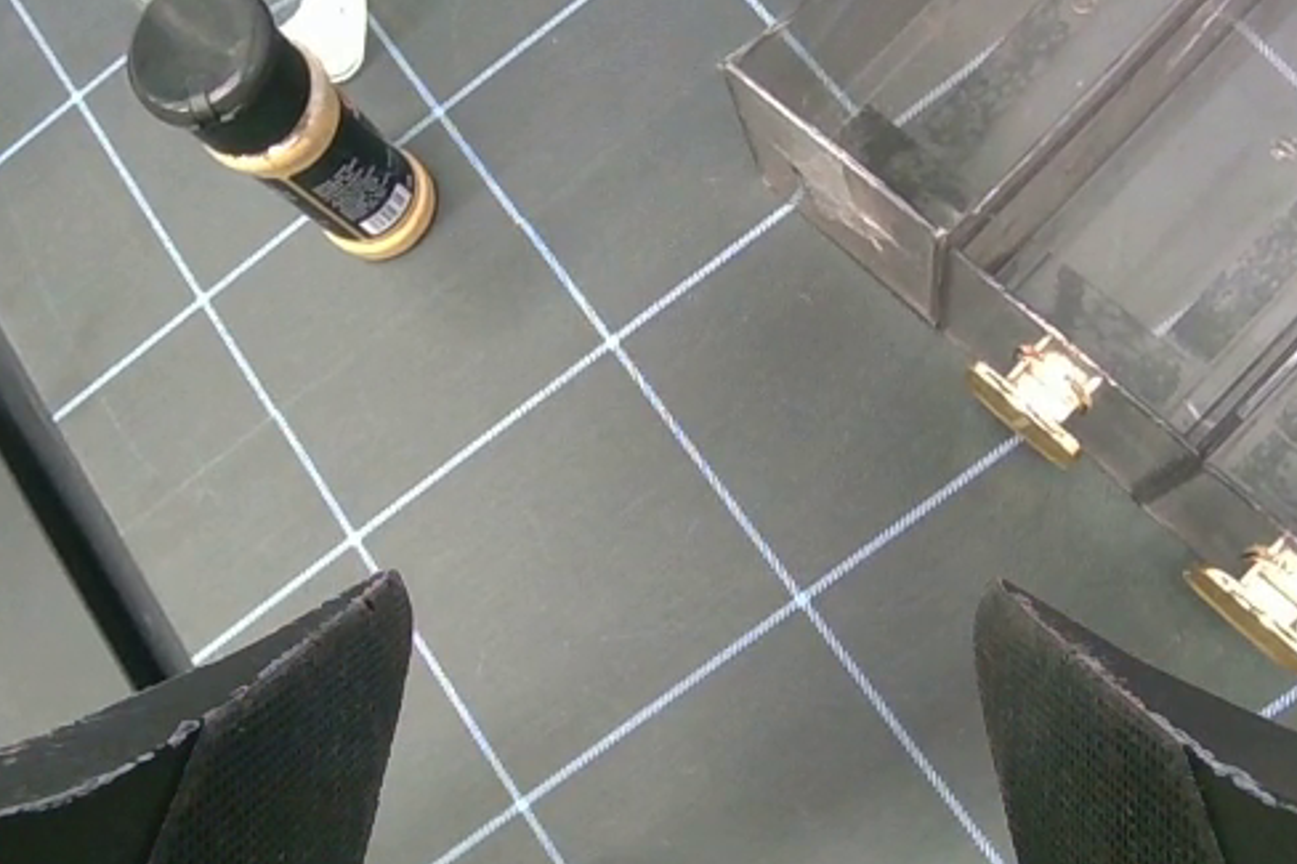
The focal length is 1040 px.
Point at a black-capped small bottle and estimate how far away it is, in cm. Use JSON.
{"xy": [216, 70], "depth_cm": 26.0}
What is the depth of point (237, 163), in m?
0.287
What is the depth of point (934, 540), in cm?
31.5
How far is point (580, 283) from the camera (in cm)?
34.8
